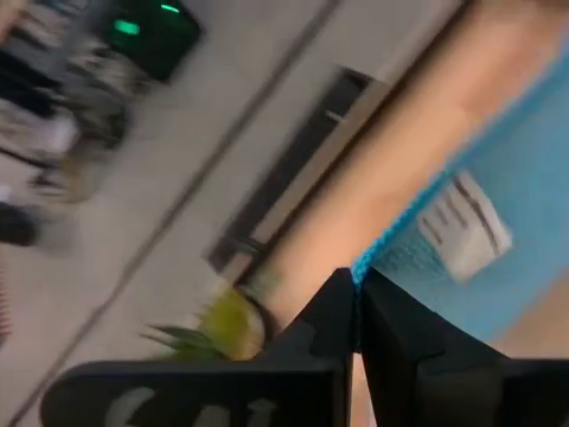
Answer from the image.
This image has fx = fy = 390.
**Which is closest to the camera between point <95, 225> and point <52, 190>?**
point <95, 225>

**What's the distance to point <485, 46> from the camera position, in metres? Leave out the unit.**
0.44

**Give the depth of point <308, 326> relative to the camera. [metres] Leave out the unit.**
0.07

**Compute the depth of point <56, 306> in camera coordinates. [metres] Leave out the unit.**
2.55

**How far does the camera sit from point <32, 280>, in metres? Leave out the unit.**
2.85

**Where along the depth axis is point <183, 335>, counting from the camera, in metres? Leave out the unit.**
0.44

